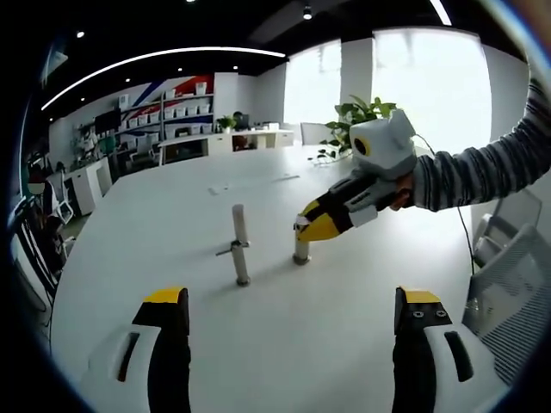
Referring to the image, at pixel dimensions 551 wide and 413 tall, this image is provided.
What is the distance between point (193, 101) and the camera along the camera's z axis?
3791 mm

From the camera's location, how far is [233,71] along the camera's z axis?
4.086 m

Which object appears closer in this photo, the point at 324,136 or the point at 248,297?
the point at 248,297

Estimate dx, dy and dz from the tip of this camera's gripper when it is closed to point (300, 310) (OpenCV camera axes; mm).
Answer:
(11, 54, 68)

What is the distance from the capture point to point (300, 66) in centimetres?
320.8

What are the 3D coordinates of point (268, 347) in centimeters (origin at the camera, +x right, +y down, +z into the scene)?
(-1.9, 13.4, 14.2)

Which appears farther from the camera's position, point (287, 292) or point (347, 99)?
point (347, 99)

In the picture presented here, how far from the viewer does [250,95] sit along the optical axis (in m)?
4.646

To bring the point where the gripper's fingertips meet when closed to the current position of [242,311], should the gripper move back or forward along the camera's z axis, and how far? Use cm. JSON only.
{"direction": "forward", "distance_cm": 6.2}

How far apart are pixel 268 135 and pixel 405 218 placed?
332.8cm

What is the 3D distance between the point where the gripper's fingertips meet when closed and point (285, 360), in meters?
0.084

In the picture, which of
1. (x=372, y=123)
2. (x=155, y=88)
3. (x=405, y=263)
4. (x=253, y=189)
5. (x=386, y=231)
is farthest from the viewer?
(x=155, y=88)

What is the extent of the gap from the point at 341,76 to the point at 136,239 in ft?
10.874

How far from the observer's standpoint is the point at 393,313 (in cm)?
16.8

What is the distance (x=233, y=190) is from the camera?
19.28 inches

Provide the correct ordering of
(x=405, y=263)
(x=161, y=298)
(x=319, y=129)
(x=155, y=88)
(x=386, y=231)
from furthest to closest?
(x=155, y=88) > (x=319, y=129) > (x=386, y=231) > (x=405, y=263) > (x=161, y=298)

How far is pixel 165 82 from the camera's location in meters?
3.218

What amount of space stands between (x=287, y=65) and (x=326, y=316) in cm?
500.4

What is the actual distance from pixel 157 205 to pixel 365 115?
35.51 inches

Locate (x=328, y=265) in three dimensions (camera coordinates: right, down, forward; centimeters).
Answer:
(5.9, 8.0, 25.1)

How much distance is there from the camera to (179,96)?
11.345 feet

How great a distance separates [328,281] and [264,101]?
5.484 metres

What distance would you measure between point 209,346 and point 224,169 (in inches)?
25.95

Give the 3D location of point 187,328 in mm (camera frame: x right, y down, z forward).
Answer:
(-52, 62, 70)

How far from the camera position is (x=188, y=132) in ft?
12.889

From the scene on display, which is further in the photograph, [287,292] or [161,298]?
[287,292]

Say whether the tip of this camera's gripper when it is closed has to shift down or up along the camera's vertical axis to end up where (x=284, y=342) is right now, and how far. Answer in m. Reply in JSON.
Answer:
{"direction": "down", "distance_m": 0.073}
